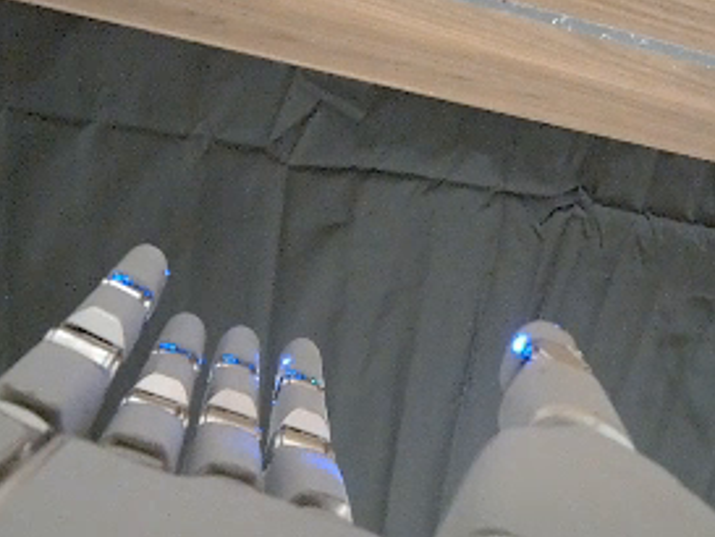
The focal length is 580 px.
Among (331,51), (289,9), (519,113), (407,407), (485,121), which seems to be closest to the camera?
(289,9)

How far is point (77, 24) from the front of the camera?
641mm

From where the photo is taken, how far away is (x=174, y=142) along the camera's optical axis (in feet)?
2.265

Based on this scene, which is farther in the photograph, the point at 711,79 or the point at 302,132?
the point at 302,132

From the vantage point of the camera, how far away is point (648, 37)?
41.0 cm

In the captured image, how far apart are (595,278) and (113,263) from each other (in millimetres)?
661

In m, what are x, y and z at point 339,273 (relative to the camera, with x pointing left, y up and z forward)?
(0.026, -0.009, 0.766)

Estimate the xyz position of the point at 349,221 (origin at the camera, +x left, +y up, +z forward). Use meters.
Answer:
(0.012, 0.053, 0.754)

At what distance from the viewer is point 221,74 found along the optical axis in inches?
26.85

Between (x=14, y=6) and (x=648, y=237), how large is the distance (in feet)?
2.748

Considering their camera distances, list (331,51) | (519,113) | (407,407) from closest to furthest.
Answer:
(331,51) < (519,113) < (407,407)

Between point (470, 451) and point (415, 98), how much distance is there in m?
0.481

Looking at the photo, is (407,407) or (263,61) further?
(407,407)

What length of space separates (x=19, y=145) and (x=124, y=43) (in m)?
0.161

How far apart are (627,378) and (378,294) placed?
430mm

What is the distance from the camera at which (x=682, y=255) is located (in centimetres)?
87.9

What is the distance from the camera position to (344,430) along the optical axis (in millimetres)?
821

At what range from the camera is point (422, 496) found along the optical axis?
0.873 metres

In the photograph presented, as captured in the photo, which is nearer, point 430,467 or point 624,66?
point 624,66

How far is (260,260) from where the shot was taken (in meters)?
0.741

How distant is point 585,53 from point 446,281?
38.5 centimetres

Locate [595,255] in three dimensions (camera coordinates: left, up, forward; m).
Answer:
(-0.337, 0.013, 0.845)

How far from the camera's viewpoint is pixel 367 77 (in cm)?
61.7
